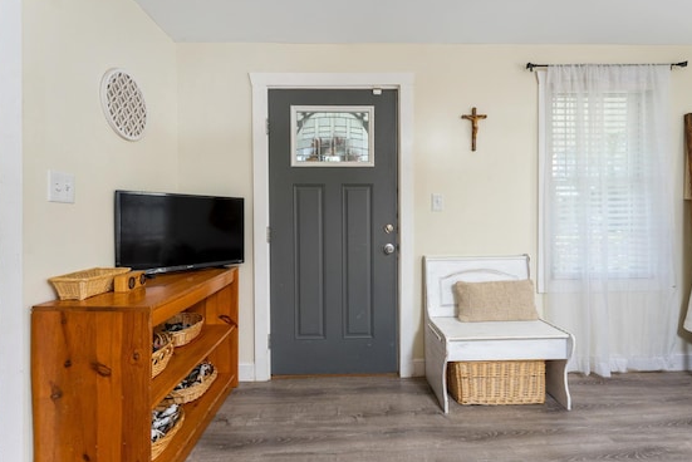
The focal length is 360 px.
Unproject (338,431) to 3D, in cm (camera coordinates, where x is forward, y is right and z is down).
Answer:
(181, -4, 102)

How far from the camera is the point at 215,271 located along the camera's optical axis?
2.05 meters

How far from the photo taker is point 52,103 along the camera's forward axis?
136 cm

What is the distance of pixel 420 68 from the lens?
237 centimetres

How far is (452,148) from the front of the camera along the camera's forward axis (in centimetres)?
240

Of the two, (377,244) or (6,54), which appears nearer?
(6,54)

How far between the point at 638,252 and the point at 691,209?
462 millimetres

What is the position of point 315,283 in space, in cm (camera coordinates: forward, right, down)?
(240, -20, 35)

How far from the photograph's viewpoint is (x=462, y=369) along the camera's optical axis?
2008 millimetres

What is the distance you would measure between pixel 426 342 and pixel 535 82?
189 cm

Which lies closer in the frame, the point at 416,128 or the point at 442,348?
the point at 442,348

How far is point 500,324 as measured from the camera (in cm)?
216

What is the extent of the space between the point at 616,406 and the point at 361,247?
5.65 feet

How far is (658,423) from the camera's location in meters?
1.85

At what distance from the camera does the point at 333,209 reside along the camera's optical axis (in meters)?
2.38

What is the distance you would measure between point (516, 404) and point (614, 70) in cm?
222

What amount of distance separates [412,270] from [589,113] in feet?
5.07

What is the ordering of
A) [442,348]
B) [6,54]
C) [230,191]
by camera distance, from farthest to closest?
1. [230,191]
2. [442,348]
3. [6,54]

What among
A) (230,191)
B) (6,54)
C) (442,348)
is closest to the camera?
(6,54)

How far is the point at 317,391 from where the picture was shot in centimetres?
222

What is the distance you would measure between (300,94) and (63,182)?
57.2 inches

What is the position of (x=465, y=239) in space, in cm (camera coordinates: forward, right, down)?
(242, 81, 5)
